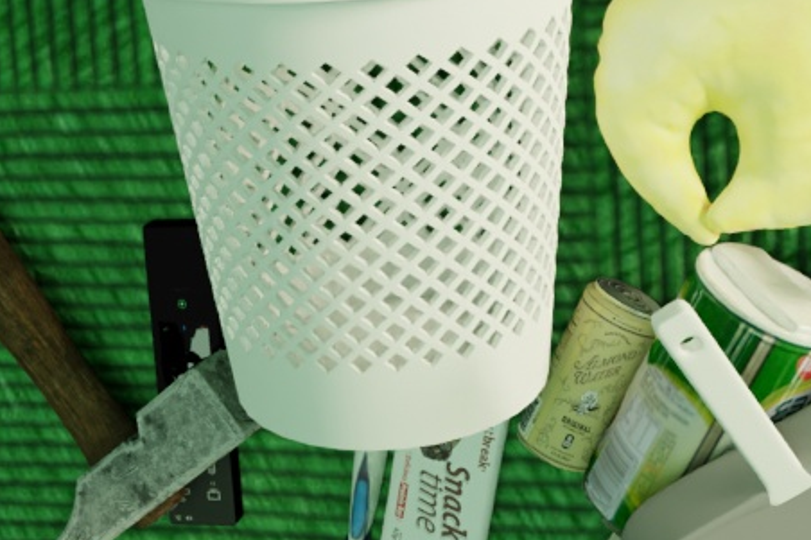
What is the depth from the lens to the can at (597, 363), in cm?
72.6
